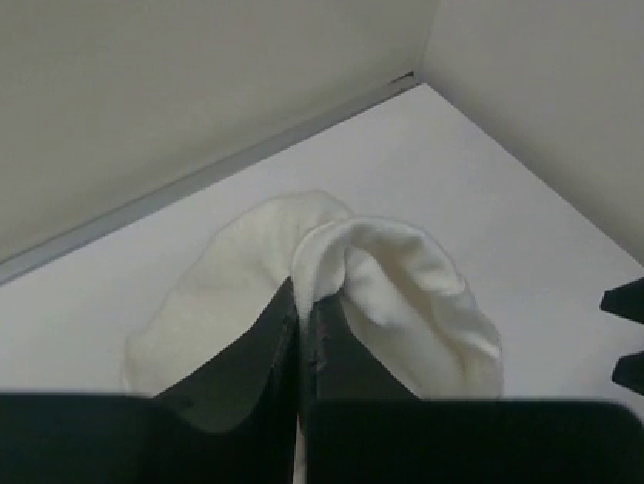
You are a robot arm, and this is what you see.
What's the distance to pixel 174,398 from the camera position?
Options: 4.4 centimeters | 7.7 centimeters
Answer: 7.7 centimeters
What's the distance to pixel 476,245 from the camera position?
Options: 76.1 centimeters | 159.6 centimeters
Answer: 76.1 centimeters
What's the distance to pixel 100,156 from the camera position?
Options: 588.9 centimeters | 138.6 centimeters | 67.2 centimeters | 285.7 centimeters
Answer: 67.2 centimeters
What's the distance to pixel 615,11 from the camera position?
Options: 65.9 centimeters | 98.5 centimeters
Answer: 65.9 centimeters
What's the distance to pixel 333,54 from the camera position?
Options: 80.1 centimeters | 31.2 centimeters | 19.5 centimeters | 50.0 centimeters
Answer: 80.1 centimeters
